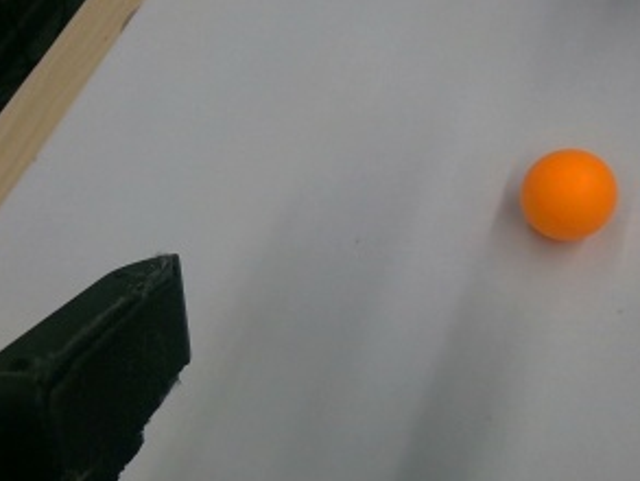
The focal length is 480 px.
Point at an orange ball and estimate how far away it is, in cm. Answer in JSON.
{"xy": [571, 184], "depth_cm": 19.5}
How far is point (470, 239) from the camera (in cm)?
23.5
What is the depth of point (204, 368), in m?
0.24
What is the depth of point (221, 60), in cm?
32.5
